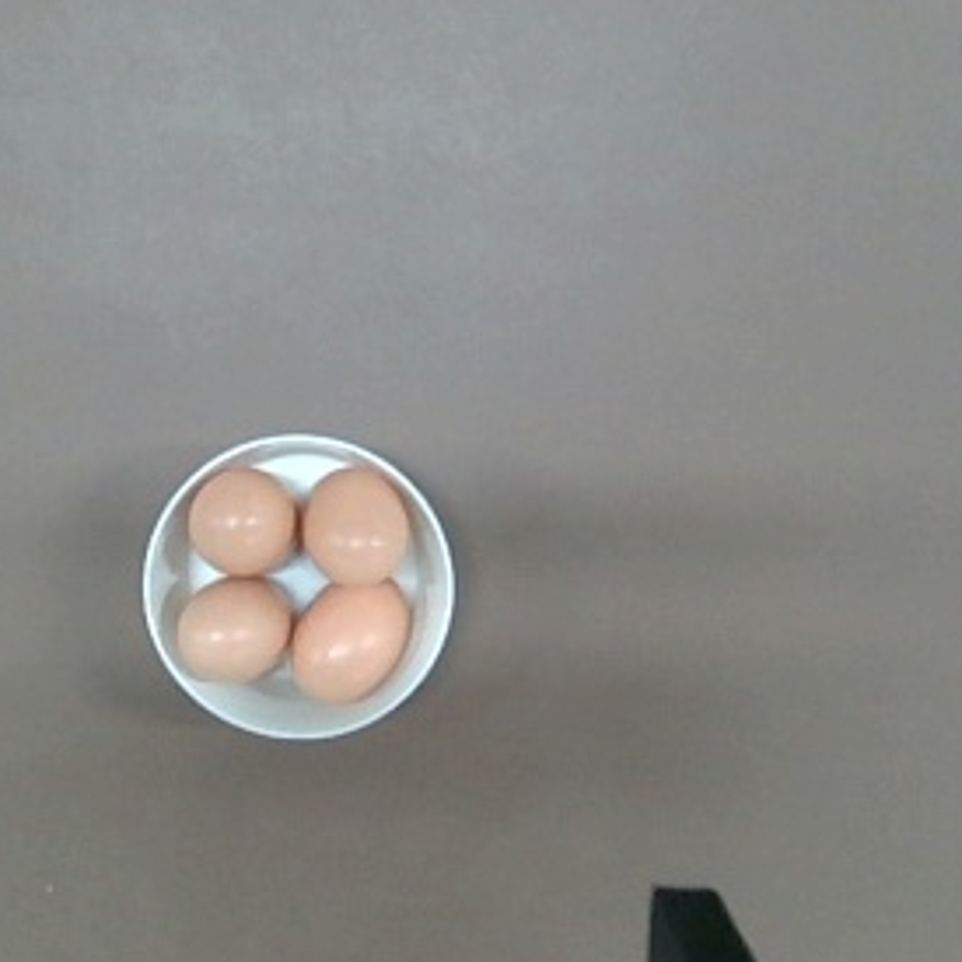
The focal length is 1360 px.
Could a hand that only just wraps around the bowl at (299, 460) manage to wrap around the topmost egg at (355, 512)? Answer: Yes.
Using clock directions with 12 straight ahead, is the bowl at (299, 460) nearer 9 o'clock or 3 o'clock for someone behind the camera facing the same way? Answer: 9 o'clock.
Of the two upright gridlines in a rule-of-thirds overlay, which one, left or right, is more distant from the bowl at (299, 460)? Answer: Right.
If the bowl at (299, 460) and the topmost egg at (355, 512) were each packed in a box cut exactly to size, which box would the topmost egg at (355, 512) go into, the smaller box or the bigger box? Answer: The smaller box.
